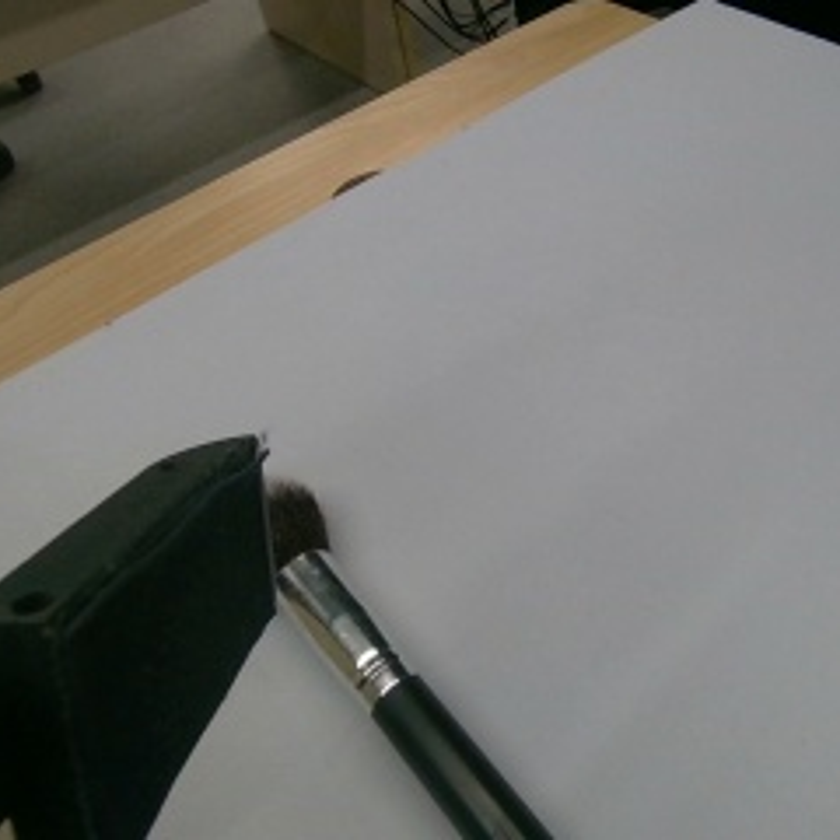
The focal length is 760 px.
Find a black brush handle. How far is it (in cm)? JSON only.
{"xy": [477, 796], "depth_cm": 18.7}
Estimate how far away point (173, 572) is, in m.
0.074
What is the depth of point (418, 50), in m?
1.594
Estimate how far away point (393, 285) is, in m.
0.328
